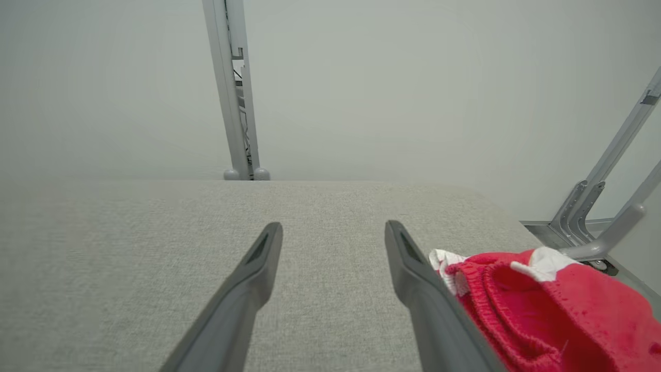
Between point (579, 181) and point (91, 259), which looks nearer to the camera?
point (91, 259)

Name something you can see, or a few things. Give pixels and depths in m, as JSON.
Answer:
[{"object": "crumpled red garment", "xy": [547, 310], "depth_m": 0.165}]

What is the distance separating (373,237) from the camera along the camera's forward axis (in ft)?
0.876

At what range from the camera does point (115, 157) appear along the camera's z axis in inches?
23.38

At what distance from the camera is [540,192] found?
2.480ft

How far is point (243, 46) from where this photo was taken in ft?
1.628

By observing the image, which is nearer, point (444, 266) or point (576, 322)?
point (576, 322)

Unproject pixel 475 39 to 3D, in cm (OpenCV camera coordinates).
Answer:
(29.8, -33.9, 51.0)

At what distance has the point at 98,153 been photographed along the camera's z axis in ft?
1.916

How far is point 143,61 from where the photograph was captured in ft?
1.601

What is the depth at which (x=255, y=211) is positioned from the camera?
0.288 metres

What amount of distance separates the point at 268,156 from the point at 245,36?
0.840 ft

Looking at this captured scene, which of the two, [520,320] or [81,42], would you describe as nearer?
[520,320]

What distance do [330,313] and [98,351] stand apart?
151 millimetres

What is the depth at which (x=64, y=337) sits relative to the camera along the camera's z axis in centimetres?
15.7

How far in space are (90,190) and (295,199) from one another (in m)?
0.251

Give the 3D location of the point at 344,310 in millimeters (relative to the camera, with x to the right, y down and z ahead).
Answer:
(11, 81, 194)

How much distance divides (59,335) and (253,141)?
51.6 cm
